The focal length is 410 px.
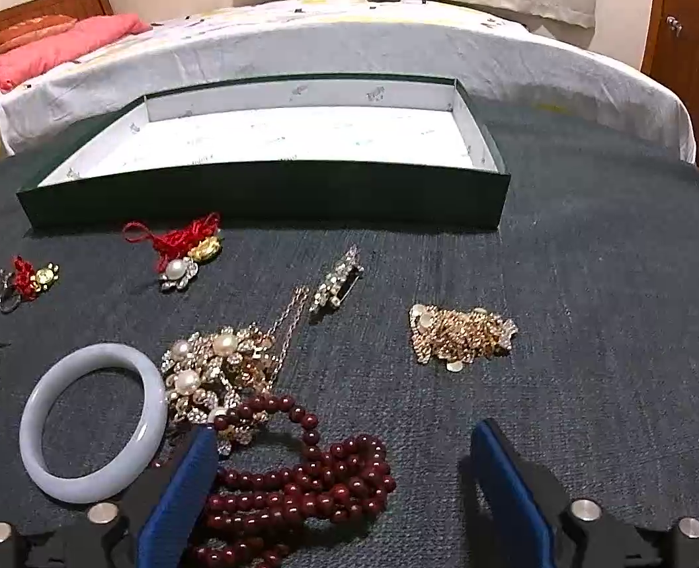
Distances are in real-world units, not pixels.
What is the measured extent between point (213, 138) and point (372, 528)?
0.322m

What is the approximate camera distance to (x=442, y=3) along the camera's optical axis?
143.4 centimetres

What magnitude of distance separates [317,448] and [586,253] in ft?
0.587

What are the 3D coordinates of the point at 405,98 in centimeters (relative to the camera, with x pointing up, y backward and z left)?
(17.9, -36.0, -5.3)

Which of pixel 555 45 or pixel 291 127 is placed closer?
pixel 291 127

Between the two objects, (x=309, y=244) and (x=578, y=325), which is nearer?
(x=578, y=325)

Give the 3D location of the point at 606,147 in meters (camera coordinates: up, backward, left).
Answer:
(0.146, -0.335, -0.259)

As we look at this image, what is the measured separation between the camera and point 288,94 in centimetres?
36.6

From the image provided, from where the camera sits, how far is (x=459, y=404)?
0.441 ft

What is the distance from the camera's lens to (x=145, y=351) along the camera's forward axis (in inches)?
6.08

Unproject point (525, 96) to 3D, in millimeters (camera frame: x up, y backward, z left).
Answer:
(277, -502, -251)

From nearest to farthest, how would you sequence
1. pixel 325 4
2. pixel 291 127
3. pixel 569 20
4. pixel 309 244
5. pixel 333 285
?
pixel 333 285
pixel 309 244
pixel 291 127
pixel 325 4
pixel 569 20

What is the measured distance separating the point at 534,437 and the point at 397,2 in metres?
1.896

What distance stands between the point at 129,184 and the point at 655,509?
29.9 centimetres

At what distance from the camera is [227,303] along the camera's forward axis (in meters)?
0.175

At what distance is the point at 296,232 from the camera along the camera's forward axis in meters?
0.213

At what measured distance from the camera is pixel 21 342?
6.24 inches

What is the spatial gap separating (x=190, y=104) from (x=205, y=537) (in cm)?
40.6

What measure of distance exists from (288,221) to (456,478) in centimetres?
15.9

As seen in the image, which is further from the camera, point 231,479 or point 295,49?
point 295,49

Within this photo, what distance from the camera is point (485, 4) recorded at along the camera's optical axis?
4.675 ft

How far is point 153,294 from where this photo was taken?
0.181m

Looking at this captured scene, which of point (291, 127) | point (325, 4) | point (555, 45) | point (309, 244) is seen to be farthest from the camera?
point (325, 4)
